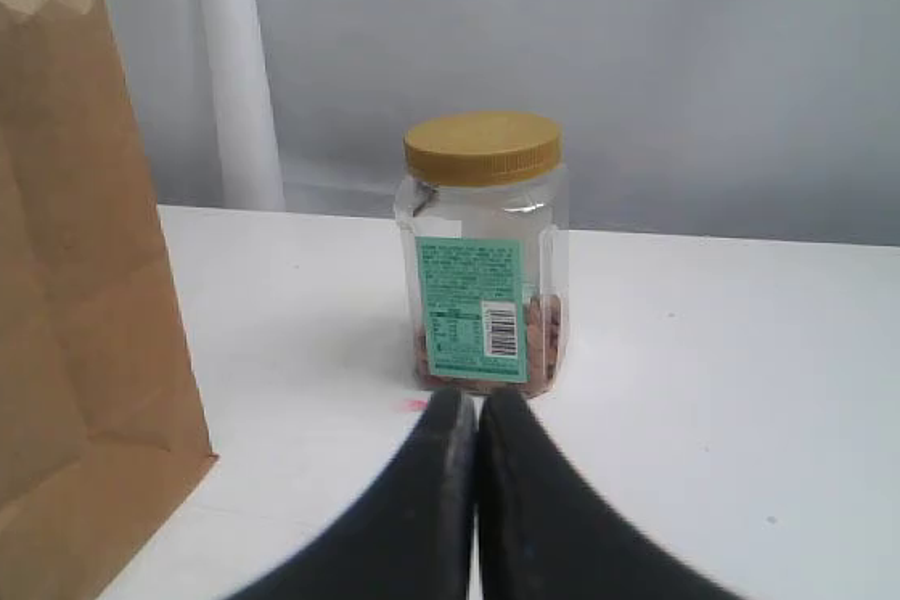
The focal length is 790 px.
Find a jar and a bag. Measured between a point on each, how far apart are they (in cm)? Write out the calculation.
Jar: pixel (486, 256), depth ≈ 44.8 cm
Bag: pixel (47, 332), depth ≈ 33.5 cm
Difference in the image plane ≈ 19.0 cm
Depth difference = 44.8 - 33.5 = 11.3 cm
Distance = sqrt(difference in the image plane^2 + depth difference^2) = sqrt(19.0^2 + 11.3^2) = 22.1 cm
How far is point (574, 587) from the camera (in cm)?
6.8
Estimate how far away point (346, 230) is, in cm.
75.3
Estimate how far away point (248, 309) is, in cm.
62.1
